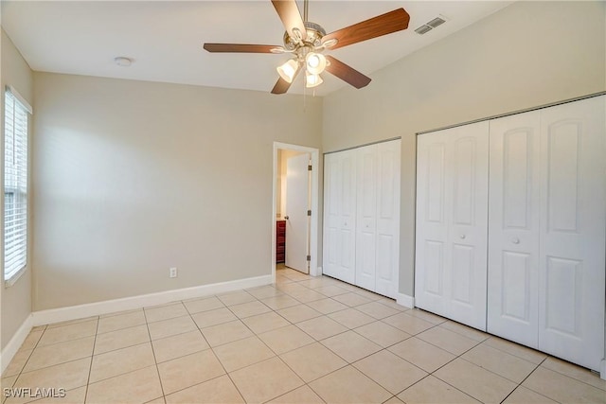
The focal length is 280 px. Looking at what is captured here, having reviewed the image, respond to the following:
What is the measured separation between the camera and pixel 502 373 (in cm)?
209

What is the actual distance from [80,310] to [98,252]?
2.08 feet

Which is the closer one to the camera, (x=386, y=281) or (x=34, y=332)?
(x=34, y=332)

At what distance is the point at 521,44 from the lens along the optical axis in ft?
7.82

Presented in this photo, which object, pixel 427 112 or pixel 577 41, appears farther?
pixel 427 112

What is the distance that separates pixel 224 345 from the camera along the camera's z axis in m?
2.45

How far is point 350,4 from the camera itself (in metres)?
2.21

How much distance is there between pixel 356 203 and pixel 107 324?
324 cm

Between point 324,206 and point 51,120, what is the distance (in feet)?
11.6

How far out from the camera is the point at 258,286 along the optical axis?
159 inches

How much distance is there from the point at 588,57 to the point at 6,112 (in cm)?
447

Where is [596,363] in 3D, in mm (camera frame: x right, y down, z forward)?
(2143, 1184, 2053)

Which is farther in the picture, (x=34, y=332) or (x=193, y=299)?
(x=193, y=299)

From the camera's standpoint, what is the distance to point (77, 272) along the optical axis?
301 centimetres

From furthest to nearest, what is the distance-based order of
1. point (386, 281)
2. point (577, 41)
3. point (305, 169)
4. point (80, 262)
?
point (305, 169) → point (386, 281) → point (80, 262) → point (577, 41)

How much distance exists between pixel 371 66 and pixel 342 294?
2946 millimetres

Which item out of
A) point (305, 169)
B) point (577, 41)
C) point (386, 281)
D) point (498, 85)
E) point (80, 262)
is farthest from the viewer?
point (305, 169)

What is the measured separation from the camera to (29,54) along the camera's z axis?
101 inches

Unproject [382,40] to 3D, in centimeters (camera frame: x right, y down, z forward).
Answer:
(80, -163, 283)

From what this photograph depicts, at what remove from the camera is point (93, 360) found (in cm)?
223

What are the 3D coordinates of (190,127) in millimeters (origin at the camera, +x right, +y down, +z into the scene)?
(-1422, -948, 3557)

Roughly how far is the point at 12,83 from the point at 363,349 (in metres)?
3.73

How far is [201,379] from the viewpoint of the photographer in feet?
6.52
